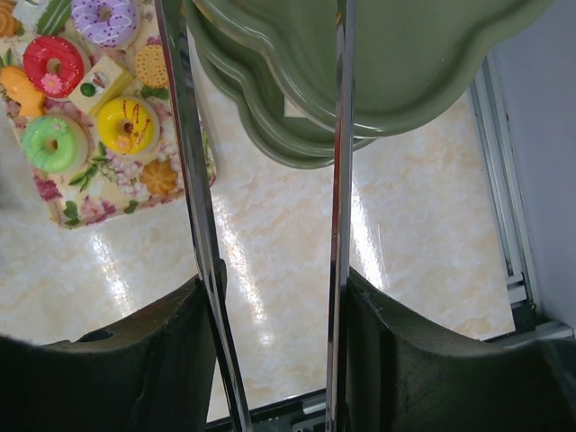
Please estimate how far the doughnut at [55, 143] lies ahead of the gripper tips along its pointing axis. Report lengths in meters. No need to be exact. Close to 0.25 m.
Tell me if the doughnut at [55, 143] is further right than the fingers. no
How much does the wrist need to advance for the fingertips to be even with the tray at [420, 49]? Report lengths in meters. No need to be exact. 0.11 m.
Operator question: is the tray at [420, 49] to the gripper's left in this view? no
